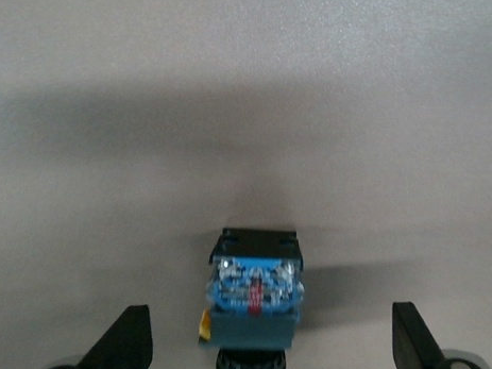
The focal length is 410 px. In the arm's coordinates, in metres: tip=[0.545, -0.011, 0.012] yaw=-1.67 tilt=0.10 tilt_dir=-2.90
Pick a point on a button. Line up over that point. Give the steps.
Button: at (253, 302)
Going straight down, the gripper lands at: (271, 310)
Error right in the picture ≈ -0.007 m
Error up in the picture ≈ 0.008 m
Picture right, in the arm's axes = (cos(yaw), sin(yaw)) = (cos(-1.67), sin(-1.67)) = (-0.099, -0.995)
Picture up, in the arm's axes = (-sin(yaw), cos(yaw)) = (0.995, -0.099)
Move = error right · picture right + error up · picture up = -0.007 · (-0.099, -0.995) + 0.008 · (0.995, -0.099) = (0.009, 0.006) m
Target = tip + move = (0.545, -0.011) + (0.009, 0.006) = (0.554, -0.005) m
Distance to move = √(0.009² + 0.006²) = 0.011 m
Lined up already (within 0.02 m)? 0.011 < 0.02, so yes
